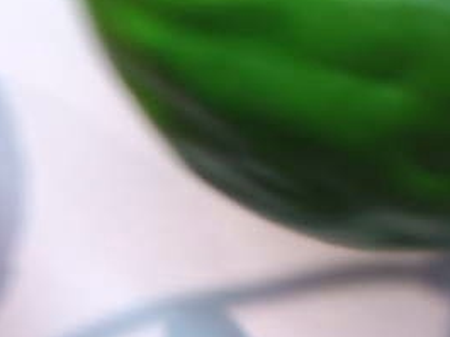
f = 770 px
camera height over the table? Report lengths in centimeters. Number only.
13.6

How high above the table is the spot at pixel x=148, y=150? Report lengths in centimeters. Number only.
0.0

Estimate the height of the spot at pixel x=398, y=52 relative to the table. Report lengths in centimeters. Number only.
6.6

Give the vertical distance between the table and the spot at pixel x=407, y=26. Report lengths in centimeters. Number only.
6.7

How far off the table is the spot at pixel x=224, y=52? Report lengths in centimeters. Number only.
6.5

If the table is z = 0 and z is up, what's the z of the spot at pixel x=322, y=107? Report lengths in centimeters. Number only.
6.4

